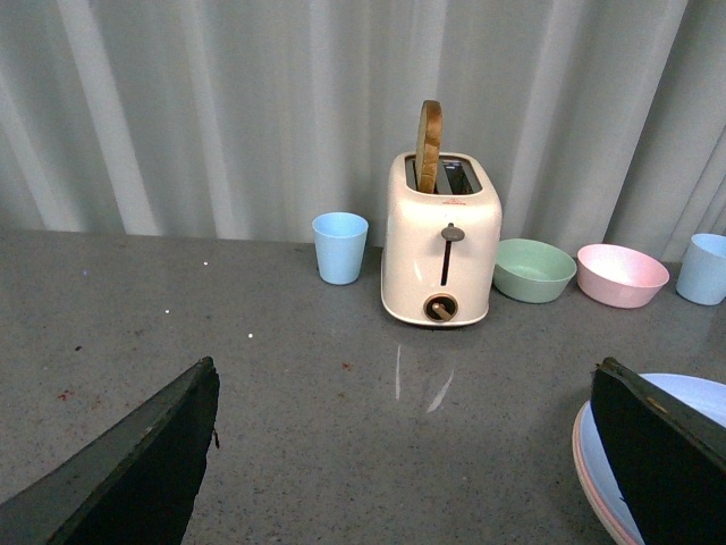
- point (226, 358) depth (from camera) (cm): 51.9
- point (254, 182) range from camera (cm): 74.5
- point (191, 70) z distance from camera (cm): 62.6
